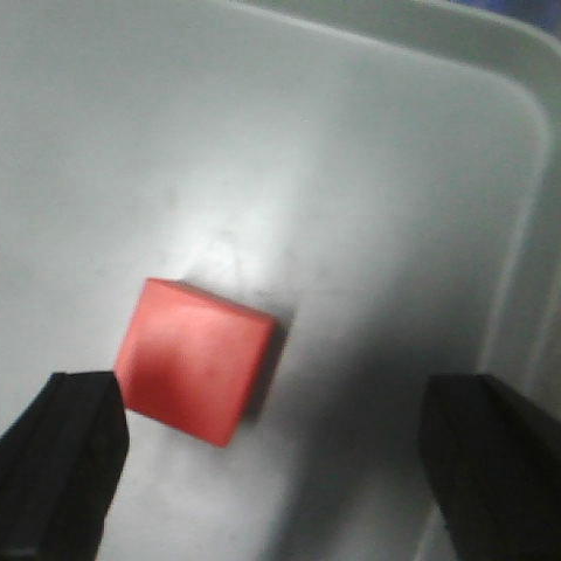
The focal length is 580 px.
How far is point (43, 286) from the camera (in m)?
0.203
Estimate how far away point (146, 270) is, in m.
0.197
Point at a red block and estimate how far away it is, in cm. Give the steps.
Location: (191, 353)
Edges: (125, 336), (253, 384)
Span in the image = sqrt((253 - 125)**2 + (384 - 336)**2) = 137 px
Real span ~ 3.7 cm
Distance = focal length * real span / span in the image = 580 * 3.7 / 137 = 15.7 cm
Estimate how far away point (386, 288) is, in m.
0.187
